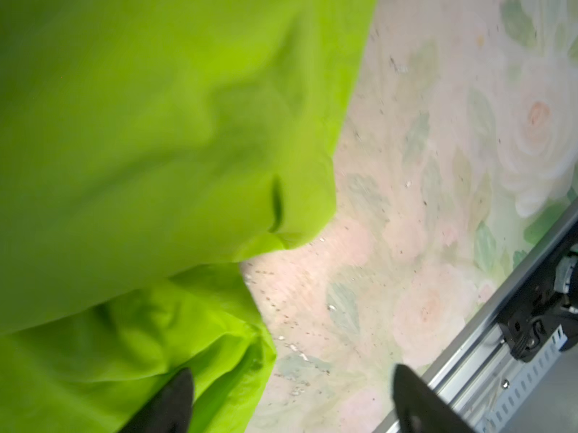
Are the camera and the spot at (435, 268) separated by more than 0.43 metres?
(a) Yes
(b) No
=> (b)
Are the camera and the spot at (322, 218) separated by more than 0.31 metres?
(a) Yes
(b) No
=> (b)
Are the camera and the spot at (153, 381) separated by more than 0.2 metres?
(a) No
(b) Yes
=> (a)
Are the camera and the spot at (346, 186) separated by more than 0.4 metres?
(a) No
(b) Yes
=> (a)
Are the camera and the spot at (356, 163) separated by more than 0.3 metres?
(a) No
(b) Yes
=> (a)
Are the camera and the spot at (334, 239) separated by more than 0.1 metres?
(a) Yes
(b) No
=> (a)
